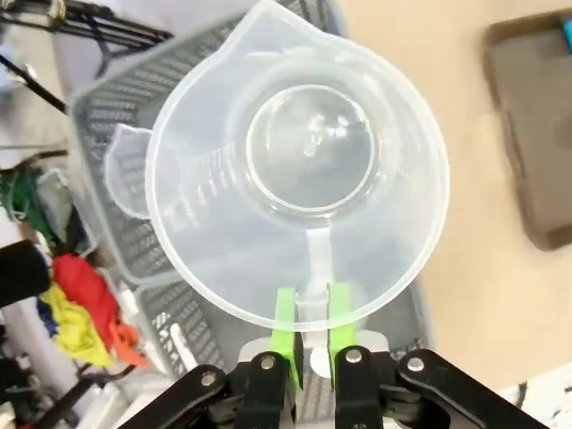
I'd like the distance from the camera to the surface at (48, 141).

1.551 m.

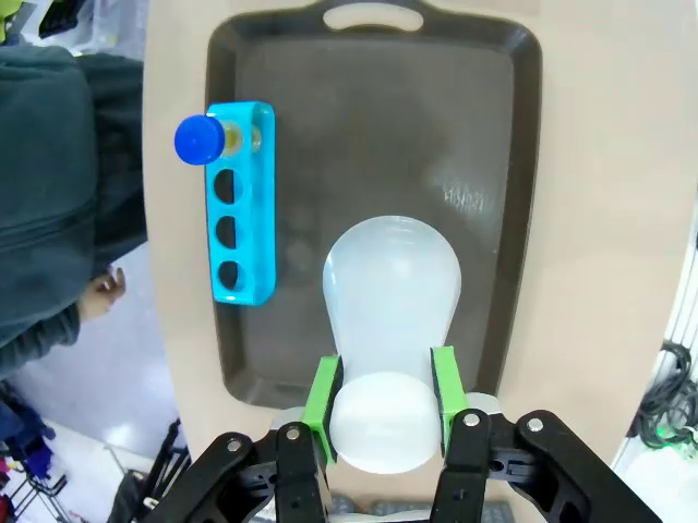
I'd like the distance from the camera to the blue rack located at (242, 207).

0.307 m.

